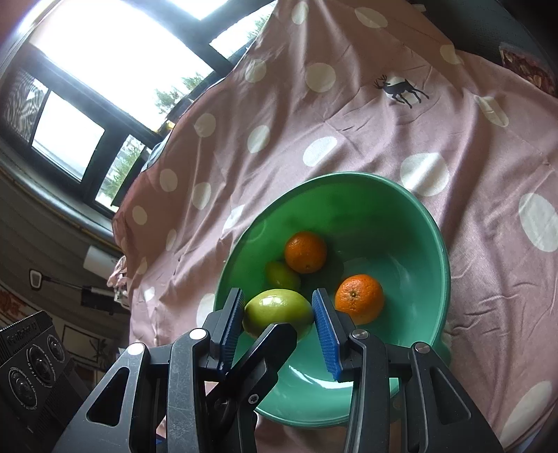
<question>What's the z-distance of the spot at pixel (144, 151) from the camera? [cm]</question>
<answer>approximately 107.9 centimeters</answer>
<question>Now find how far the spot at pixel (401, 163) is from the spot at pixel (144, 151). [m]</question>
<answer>approximately 1.386 meters</answer>
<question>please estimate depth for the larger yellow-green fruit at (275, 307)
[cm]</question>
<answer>approximately 11.2 centimeters</answer>
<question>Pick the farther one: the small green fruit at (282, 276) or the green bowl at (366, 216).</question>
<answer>the small green fruit</answer>
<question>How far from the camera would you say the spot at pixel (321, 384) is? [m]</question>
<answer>approximately 0.164 meters</answer>
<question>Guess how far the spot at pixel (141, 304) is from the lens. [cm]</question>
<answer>approximately 56.5 centimeters</answer>
